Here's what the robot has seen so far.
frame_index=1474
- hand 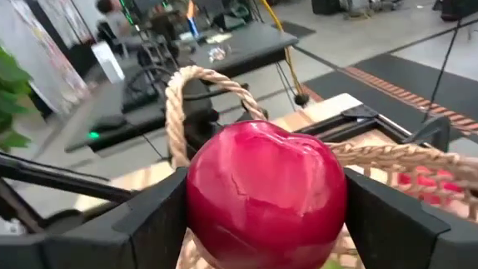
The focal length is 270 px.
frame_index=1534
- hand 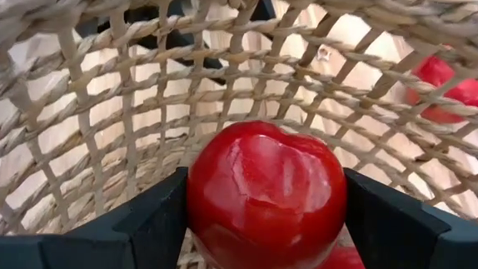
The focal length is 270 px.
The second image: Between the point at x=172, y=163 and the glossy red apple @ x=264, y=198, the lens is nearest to the glossy red apple @ x=264, y=198.
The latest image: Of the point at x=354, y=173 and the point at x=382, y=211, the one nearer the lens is the point at x=382, y=211.
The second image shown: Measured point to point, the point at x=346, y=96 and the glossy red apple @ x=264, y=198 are 13 cm apart.
